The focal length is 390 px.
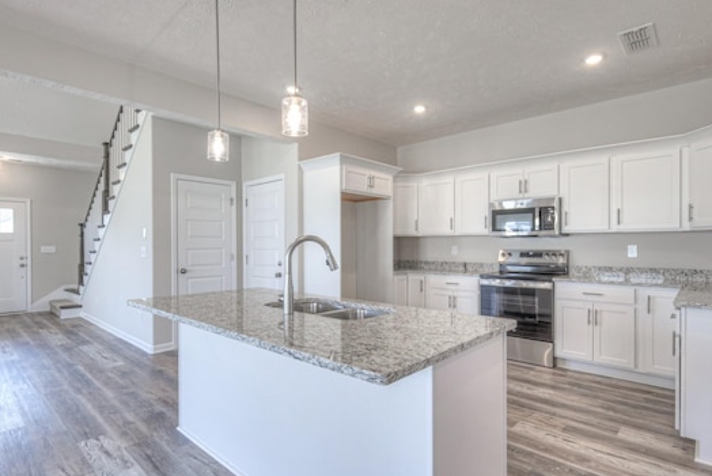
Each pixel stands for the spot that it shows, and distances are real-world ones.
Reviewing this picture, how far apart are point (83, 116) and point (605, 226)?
6368 millimetres

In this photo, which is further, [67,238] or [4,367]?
[67,238]

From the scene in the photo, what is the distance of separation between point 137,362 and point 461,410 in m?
3.84

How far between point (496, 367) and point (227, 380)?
145 centimetres

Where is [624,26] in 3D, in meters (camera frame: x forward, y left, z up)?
(2.61, -1.76, 1.38)

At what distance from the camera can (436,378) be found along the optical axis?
130cm

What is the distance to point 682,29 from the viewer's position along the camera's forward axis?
2.63 meters

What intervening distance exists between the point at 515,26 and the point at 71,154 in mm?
6784

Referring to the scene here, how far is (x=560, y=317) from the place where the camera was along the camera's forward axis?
150 inches

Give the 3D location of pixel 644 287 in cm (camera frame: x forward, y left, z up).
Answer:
(334, -246, -43)

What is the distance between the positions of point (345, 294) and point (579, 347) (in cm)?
253

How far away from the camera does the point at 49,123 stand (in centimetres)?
540

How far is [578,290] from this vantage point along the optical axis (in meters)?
3.71

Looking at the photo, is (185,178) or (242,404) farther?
(185,178)

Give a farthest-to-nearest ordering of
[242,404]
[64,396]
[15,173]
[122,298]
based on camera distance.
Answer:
[15,173]
[122,298]
[64,396]
[242,404]

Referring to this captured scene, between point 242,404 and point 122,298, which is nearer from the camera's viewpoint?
point 242,404

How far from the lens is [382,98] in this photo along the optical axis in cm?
393

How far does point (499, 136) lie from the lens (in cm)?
480

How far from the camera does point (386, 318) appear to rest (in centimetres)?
186

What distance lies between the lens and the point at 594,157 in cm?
382

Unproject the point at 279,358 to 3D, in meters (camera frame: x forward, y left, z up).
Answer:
(1.89, 0.37, -0.58)

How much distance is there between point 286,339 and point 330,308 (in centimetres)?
98

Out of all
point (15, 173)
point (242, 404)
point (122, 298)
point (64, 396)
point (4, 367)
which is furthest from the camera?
point (15, 173)
